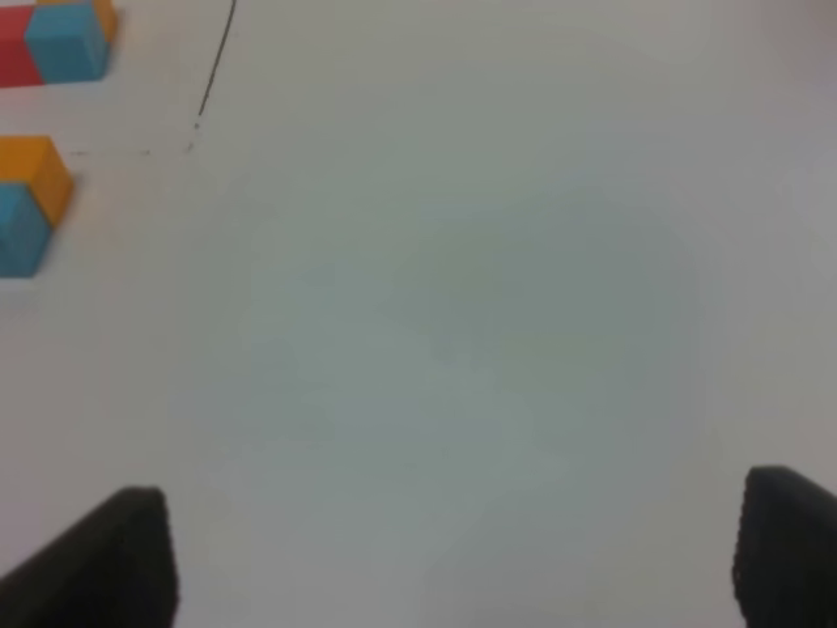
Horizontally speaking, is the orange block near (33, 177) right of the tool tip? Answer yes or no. no
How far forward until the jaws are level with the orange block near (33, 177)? 302 millimeters
